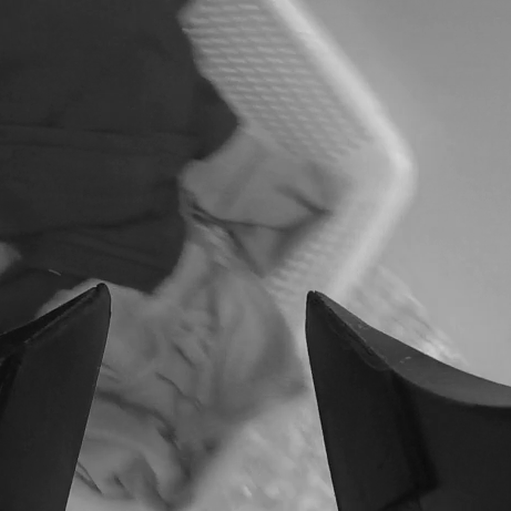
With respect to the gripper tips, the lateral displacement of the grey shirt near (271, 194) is 4 cm to the right.
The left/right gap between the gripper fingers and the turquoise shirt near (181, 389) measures 2 cm to the left.
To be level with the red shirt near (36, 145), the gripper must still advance 11 cm.
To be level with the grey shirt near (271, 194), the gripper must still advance 19 cm.
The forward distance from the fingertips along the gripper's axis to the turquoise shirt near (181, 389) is 3 cm.
